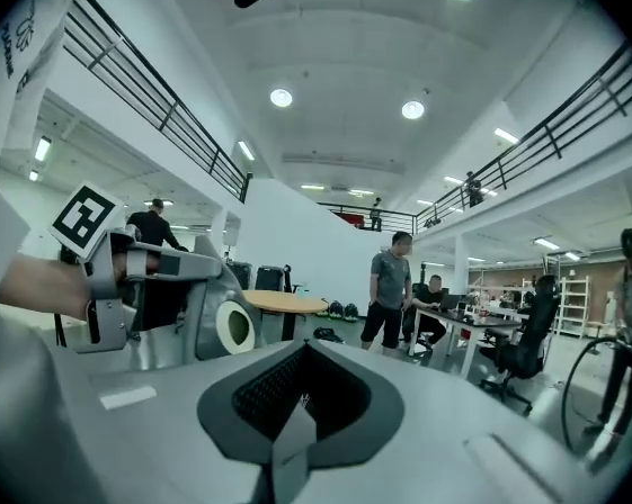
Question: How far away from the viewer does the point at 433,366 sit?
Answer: 1.62 meters

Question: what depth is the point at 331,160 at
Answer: 5.86 meters

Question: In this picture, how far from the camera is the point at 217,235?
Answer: 3.58 meters

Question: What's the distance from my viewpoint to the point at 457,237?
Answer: 3.02 meters

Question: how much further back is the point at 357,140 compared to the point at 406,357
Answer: 2.75 meters

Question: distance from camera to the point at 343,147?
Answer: 5.14 meters

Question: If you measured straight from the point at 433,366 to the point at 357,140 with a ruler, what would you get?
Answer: 5.76 meters

